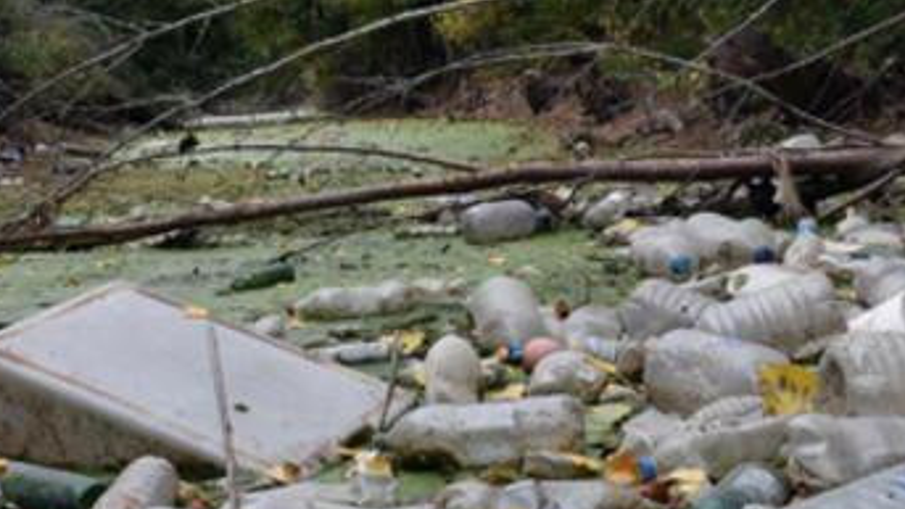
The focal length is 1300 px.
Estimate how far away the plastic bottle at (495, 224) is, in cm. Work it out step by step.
Opposite edges: (458, 227), (542, 216)
Real size: about 33.1 cm
Size in the image = sqrt((542 - 458)^2 + (227 - 216)^2) = 85 px
Depth = focal length * real size / size in the image = 1300 * 33.1 / 85 = 506.2 cm
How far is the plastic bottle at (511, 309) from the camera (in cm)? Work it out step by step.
Opposite edges: (481, 280), (522, 352)
Real size: about 21.2 cm
Size in the image = sqrt((522 - 481)^2 + (352 - 280)^2) = 83 px
Depth = focal length * real size / size in the image = 1300 * 21.2 / 83 = 332.0 cm
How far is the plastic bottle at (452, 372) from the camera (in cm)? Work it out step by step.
Opposite edges: (452, 332), (452, 403)
Real size: about 15.4 cm
Size in the image = 403 - 332 = 71 px
Depth = focal length * real size / size in the image = 1300 * 15.4 / 71 = 282.0 cm
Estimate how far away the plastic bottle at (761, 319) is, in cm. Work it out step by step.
Opposite edges: (696, 328), (829, 281)
Real size: about 32.8 cm
Size in the image = sqrt((829 - 696)^2 + (328 - 281)^2) = 141 px
Depth = focal length * real size / size in the image = 1300 * 32.8 / 141 = 302.4 cm
